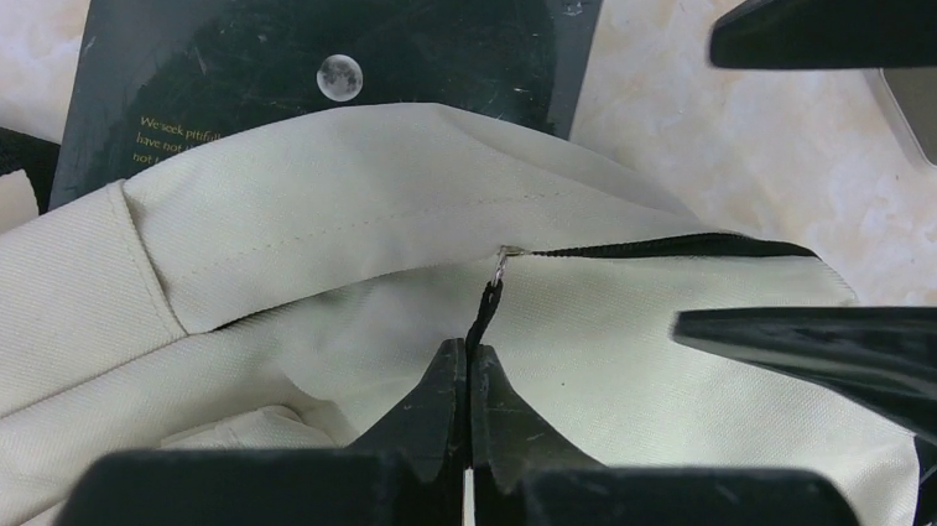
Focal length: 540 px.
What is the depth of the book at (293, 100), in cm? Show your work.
Physical size ≈ 15.5 cm
Edge pixels: (71, 100), (577, 100)
Size in pixels = 577 − 71 = 506 px
Distance = focal length × physical size / size in pixels = 540 × 15.5 / 506 = 16.5 cm
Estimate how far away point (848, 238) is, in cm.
24.1
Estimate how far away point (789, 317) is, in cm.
8.7
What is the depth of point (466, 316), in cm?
15.2
